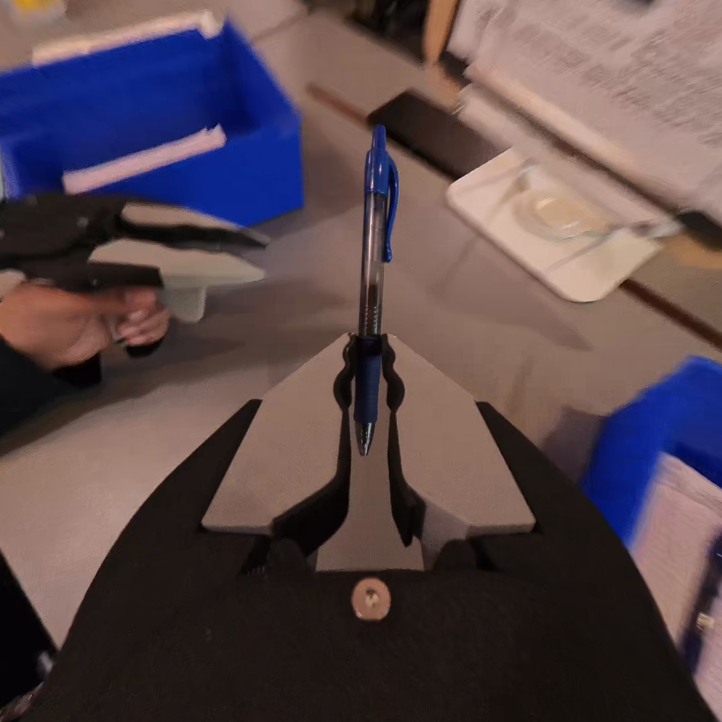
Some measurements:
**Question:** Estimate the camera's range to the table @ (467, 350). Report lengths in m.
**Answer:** Its depth is about 0.339 m.

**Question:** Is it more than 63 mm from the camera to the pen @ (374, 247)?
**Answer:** yes

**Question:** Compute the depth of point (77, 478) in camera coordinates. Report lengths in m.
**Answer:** Point (77, 478) sits about 0.291 m away.

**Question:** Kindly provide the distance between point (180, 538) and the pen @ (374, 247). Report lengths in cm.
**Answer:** About 12.2 cm apart.

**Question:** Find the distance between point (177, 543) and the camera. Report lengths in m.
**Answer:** 0.061 m or so.

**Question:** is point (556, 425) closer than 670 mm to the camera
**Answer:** yes

